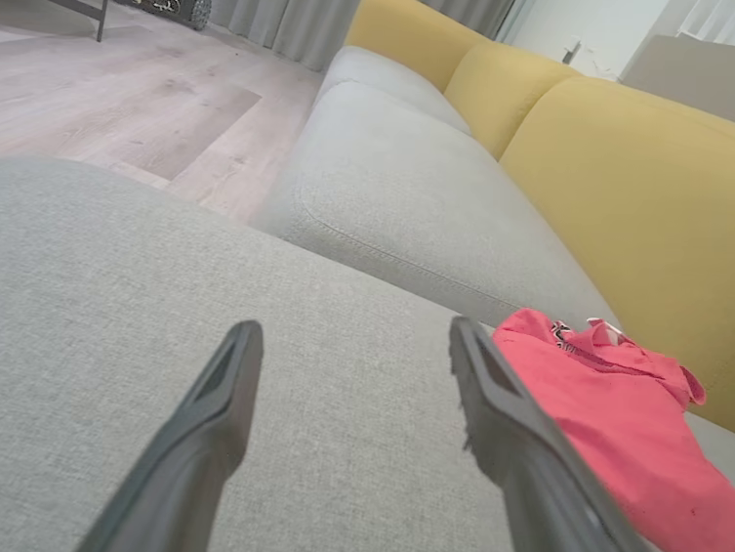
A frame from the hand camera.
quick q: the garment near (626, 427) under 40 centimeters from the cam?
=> yep
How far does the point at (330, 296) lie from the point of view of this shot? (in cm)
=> 36.0 centimeters
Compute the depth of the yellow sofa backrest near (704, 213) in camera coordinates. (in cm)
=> 73.4 centimeters
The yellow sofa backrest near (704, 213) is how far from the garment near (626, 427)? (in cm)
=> 59.8 centimeters
